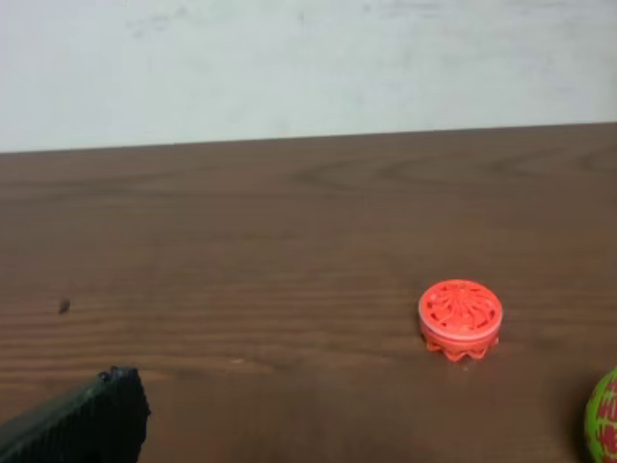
To give the green ball more sideways clearance from the orange disc, which way should the green ball be slid in the image, left or right? right
If we keep only the pixel columns to the left of the orange disc's center, is the green ball's center kept? no
Turn the image upside down: which of the green ball or the orange disc would now appear higher? the green ball
